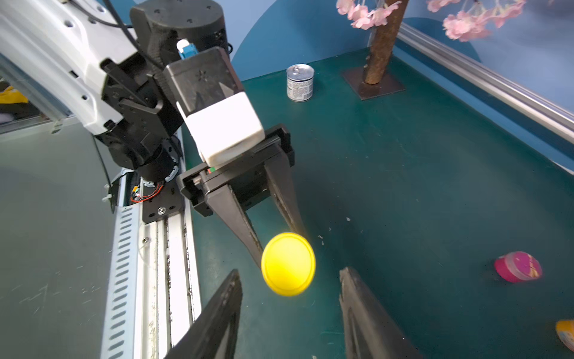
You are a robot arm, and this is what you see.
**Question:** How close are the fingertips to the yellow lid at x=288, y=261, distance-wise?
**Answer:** 23 millimetres

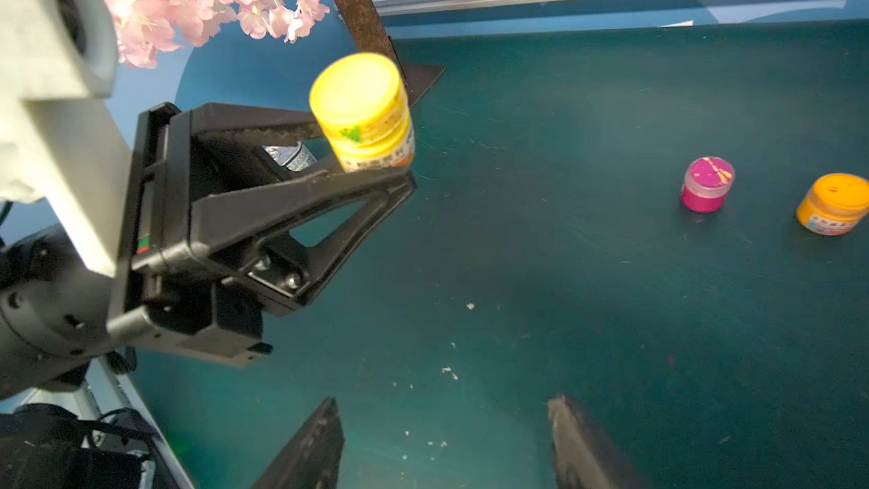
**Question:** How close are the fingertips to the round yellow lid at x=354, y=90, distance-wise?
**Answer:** 102 millimetres

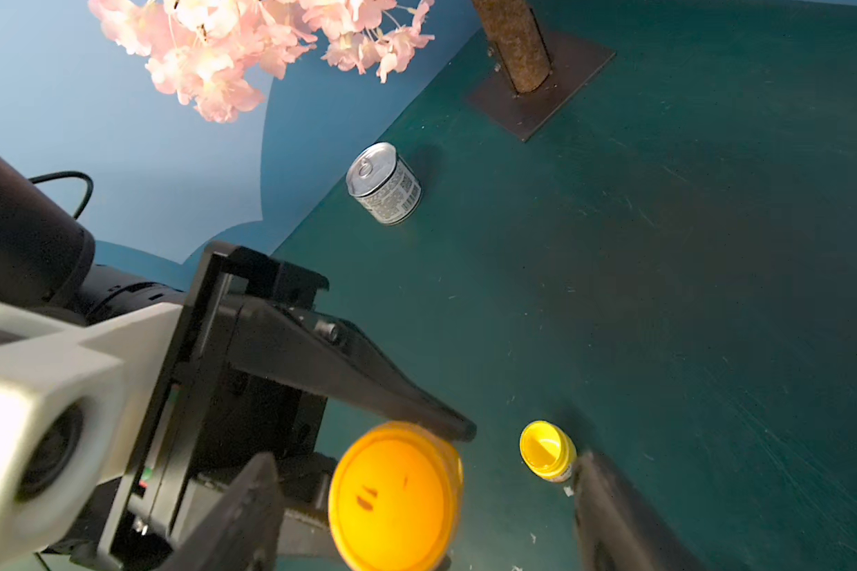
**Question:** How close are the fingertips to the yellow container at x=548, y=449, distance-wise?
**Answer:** 280 millimetres

